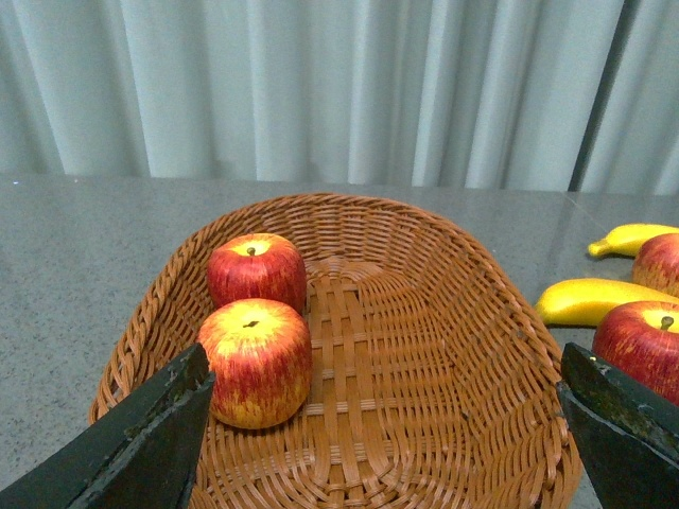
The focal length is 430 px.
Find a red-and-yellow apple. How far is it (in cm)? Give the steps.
Location: (258, 265)
Endpoints: (207, 267), (305, 275)
Span in pixels = sqrt((305 - 207)^2 + (275 - 267)^2) = 98 px
Real span: about 6.9 cm
Depth = focal length * real span / span in pixels = 430 * 6.9 / 98 = 30.3 cm
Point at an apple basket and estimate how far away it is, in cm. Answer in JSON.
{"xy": [432, 408], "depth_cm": 26.3}
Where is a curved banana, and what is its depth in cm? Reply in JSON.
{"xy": [580, 302], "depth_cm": 34.5}
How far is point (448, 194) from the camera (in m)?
0.626
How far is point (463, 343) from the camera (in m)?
0.298
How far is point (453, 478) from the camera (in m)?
0.223
